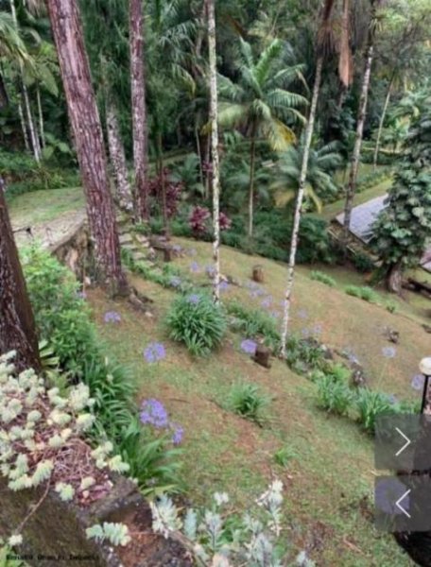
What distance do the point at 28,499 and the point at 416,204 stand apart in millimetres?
13412

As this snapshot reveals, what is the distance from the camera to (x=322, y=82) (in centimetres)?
1931

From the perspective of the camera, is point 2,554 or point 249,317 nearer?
point 2,554

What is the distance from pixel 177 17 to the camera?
14.4m

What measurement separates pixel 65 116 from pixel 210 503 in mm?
16387

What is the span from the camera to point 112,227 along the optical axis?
611cm

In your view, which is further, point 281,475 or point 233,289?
point 233,289

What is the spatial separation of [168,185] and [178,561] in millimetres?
12255

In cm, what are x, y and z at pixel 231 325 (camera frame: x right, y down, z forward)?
(29, 79, 793)

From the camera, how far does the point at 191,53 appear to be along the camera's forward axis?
14.2m

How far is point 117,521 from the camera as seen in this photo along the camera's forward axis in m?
2.18

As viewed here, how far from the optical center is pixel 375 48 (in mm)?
18859

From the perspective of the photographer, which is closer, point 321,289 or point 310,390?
point 310,390

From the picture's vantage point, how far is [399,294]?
563 inches

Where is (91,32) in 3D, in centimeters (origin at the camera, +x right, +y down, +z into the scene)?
(-268, -541, 913)

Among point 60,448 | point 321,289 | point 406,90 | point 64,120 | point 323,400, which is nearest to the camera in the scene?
point 60,448

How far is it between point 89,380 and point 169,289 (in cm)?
457

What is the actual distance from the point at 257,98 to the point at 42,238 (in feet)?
29.4

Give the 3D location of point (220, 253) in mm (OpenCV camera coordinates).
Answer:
(151, -866, 12320)

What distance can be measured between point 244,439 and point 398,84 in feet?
76.9

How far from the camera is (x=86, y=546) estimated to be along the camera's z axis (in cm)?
216

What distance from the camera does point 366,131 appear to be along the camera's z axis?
1108 inches

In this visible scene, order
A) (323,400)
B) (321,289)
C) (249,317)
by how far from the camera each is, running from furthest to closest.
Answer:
(321,289) → (249,317) → (323,400)
